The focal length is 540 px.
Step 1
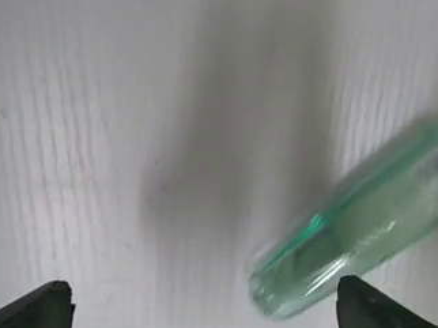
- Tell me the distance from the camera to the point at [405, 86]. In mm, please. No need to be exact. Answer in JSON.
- {"estimate_mm": 166}
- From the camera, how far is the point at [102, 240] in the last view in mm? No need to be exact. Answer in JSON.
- {"estimate_mm": 184}
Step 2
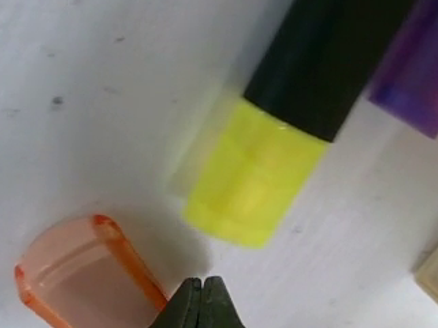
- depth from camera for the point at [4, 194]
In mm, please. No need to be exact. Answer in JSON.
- {"estimate_mm": 115}
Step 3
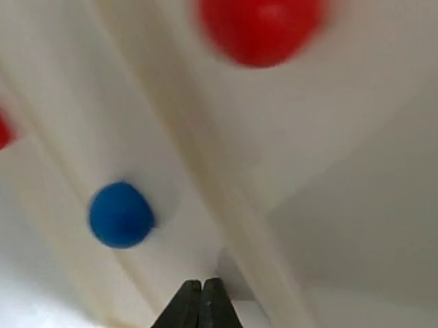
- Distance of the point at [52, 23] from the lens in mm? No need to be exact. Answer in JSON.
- {"estimate_mm": 137}
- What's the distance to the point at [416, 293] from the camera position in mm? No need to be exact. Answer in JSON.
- {"estimate_mm": 95}
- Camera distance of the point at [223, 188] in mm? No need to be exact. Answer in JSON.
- {"estimate_mm": 120}
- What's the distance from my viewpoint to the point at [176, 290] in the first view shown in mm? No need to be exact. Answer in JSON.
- {"estimate_mm": 187}
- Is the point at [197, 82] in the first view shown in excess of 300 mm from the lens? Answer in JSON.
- {"estimate": false}
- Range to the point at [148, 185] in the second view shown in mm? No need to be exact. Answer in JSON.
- {"estimate_mm": 130}
